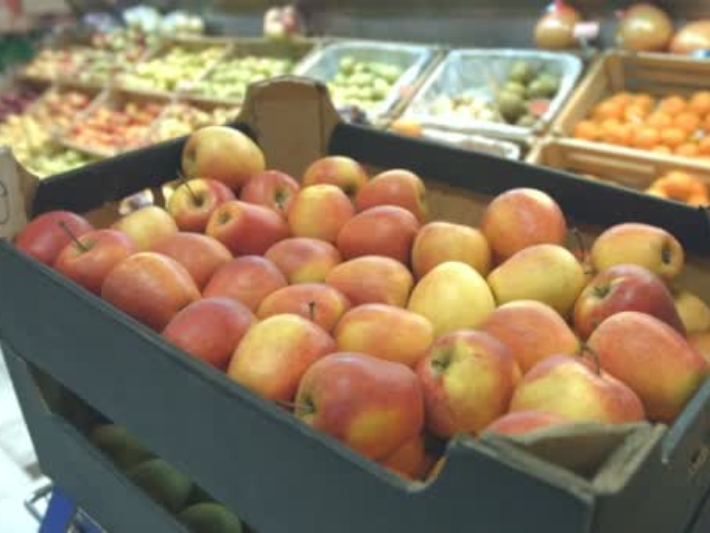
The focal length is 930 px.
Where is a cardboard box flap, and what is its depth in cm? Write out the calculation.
Position in the image: (290, 120)
Edge pixels: (273, 78), (307, 165)
Apparent span = √((307 − 273)² + (165 − 78)²) = 93 px
Real span ≈ 9.5 cm
Depth = focal length × real span / apparent span = 930 × 9.5 / 93 = 95.0 cm
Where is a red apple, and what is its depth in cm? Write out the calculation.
Position in the image: (362, 402)
Edge pixels: (299, 385), (422, 420)
Apparent span = √((422 − 299)² + (420 − 385)²) = 128 px
Real span ≈ 8.4 cm
Depth = focal length × real span / apparent span = 930 × 8.4 / 128 = 61.0 cm
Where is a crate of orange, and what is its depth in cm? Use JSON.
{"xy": [693, 108], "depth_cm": 152.1}
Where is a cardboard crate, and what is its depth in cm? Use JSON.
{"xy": [702, 74], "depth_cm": 156.6}
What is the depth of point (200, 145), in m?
0.881
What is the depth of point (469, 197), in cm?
87.4
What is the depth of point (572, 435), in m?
0.516
